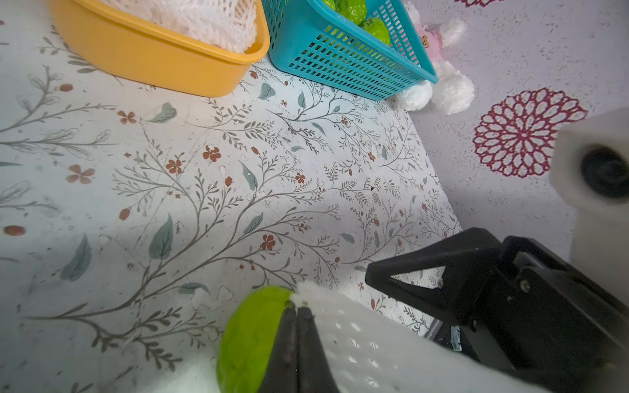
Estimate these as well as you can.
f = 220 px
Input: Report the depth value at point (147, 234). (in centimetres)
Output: The camera is 15.8 centimetres from point (147, 234).
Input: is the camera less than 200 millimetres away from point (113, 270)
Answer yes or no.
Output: yes
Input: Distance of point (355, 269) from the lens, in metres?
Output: The camera is 0.266 metres from point (355, 269).
